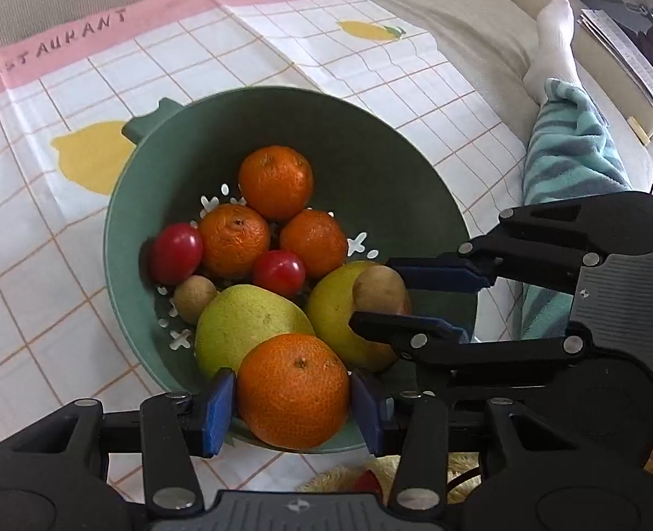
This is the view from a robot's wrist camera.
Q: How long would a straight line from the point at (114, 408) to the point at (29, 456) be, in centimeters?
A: About 15.6 cm apart.
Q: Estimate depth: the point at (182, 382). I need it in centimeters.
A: It's 18.2 cm away.
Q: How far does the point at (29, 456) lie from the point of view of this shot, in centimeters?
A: Close to 5.9 cm.
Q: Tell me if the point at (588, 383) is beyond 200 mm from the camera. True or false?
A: False
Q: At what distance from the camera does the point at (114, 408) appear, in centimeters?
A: The camera is 19.7 cm from the point at (114, 408).
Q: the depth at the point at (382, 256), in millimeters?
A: The point at (382, 256) sits about 288 mm away.
